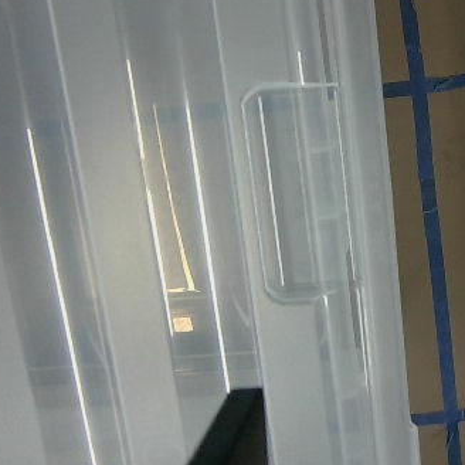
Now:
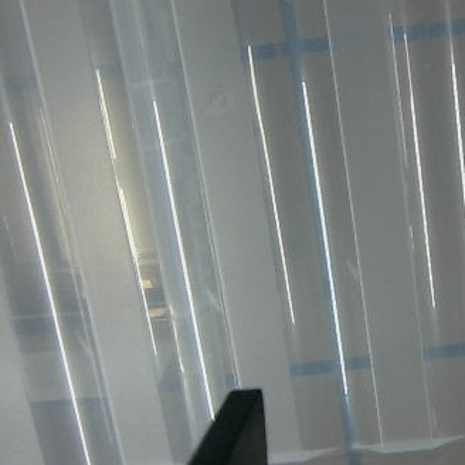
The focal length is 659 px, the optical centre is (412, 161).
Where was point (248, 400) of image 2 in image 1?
on the gripper
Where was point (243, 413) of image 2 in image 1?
on the gripper
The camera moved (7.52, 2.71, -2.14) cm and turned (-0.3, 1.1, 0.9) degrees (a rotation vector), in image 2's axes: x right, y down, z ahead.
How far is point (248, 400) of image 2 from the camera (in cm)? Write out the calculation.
Same point in image 1: it moves with the camera, so can't triangulate
Depth ≈ 14.0 cm
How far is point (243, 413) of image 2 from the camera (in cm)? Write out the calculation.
Same point in image 1: it moves with the camera, so can't triangulate
Depth ≈ 13.3 cm
